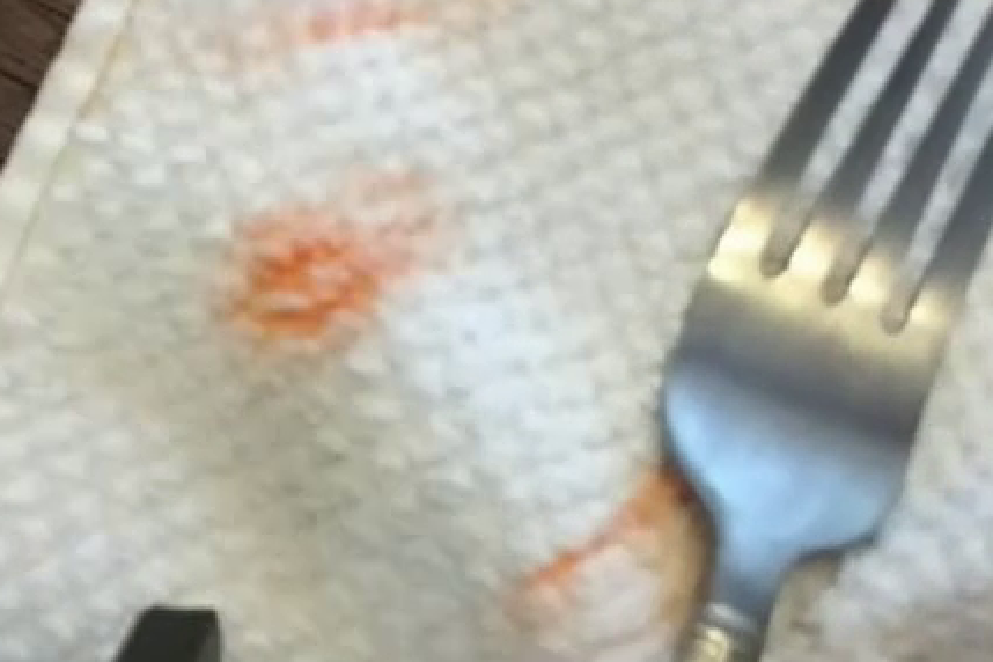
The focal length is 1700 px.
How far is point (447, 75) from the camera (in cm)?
18.1
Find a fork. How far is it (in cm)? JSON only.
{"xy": [815, 329], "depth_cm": 17.6}
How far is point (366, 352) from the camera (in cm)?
17.3
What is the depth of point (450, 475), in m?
0.172
